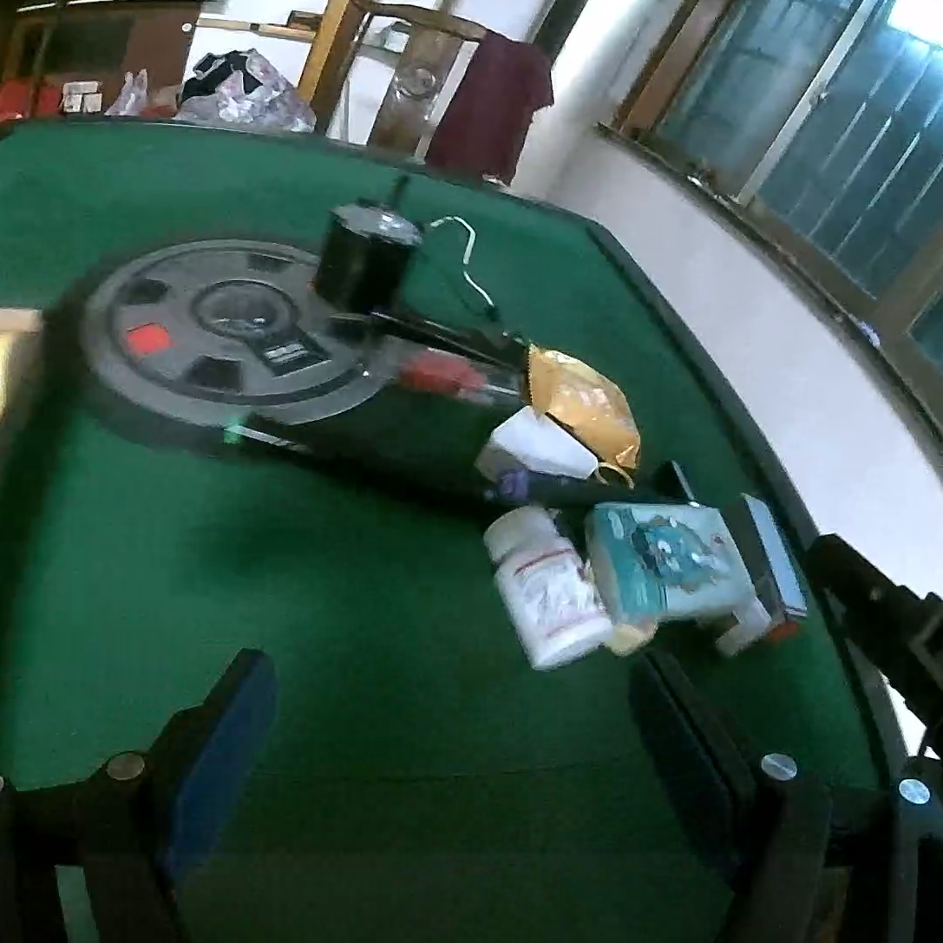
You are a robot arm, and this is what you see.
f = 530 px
A point further along the ray from the black cylinder at (364, 252) past the white pill bottle at (546, 586) lies on which side of the white pill bottle at (546, 586), right or left?
[a] right
[b] left
a
Which way would you flick the yellow pouch, right or left from the camera's view, to widen its gap to the grey round disc?
[a] right
[b] left
a
Should someone behind the camera, looking the same way, grab the grey round disc with their left or right hand to avoid reaching across their body?
[a] right
[b] left
b
If you read the photo like a line of English text, does the teal tissue pack come after or before the middle?
[a] after
[b] before
a
Say the teal tissue pack is blown leftward. Does it drift toward the edge or the middle of the image?
[a] the middle
[b] the edge
a
